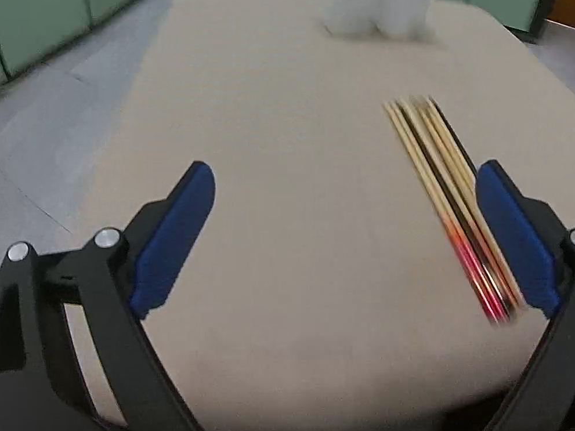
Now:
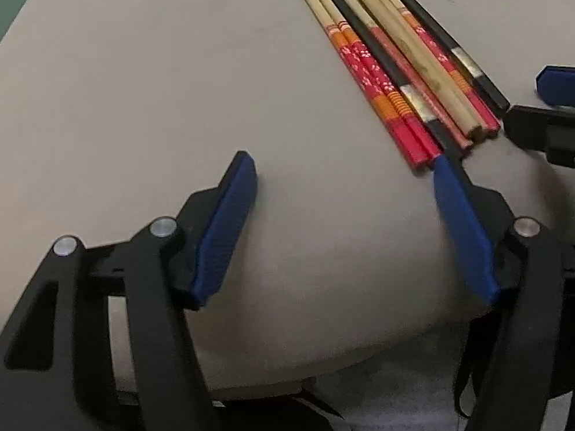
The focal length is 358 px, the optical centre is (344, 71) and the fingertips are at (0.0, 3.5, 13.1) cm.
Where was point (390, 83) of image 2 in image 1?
[481, 269]
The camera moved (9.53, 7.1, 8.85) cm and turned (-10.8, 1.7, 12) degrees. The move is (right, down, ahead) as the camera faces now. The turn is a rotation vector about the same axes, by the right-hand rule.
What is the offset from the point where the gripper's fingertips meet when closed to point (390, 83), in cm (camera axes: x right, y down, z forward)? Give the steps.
Same point in image 1: (481, 269)
Lens distortion: too large to triangulate
Depth ≈ 15.0 cm
Right of the camera = (x − centre x) × depth / focal length = (390 − 344) × 15.0 / 358 = 1.9 cm
Down from the camera = (y − centre y) × depth / focal length = (83 − 71) × 15.0 / 358 = 0.5 cm
Offset = (right, down, depth) − fingertips = (1.9, 0.5, 15.0) − (0.0, 3.5, 13.1) = (1.9, -3.0, 1.9) cm
Would closing now pinch that exact spot? no
